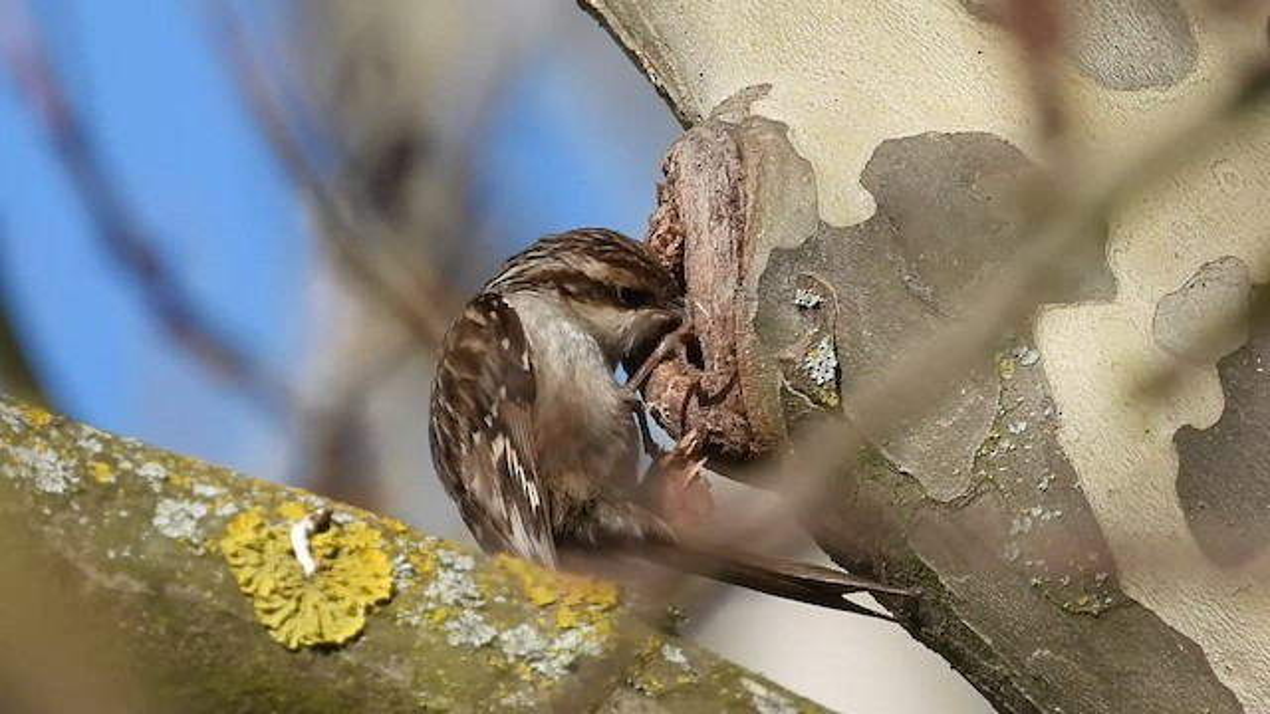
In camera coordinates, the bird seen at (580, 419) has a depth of 54.4 cm.
